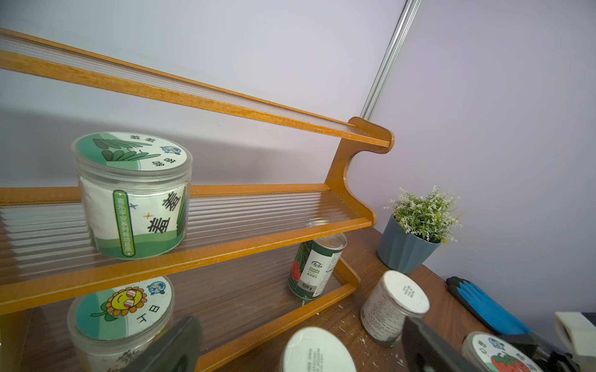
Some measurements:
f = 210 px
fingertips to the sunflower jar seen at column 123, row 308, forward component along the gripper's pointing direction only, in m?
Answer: 0.076 m
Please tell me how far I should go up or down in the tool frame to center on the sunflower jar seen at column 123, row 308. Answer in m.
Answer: down: 0.091 m
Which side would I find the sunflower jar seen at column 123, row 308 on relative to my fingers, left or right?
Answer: left
